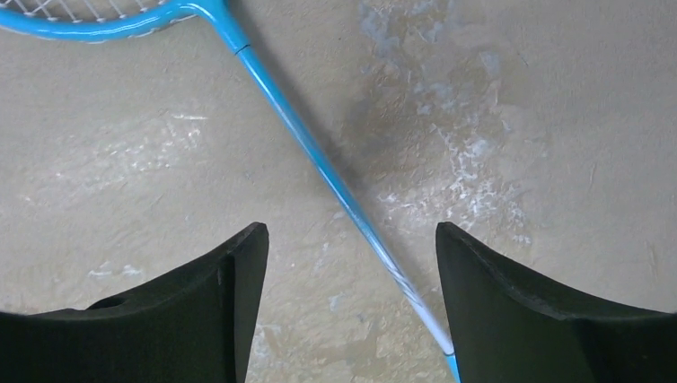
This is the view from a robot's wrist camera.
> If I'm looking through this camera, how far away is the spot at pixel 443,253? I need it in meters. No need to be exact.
Close to 0.13 meters.
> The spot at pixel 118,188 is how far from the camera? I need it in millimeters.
Close to 194 millimeters.
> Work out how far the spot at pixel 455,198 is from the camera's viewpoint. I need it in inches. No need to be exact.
About 8 inches.
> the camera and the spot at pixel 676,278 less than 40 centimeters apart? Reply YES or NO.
YES
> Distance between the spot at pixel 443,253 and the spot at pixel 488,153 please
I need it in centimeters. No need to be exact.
~7 centimeters
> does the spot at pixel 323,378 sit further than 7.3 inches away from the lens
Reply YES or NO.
YES
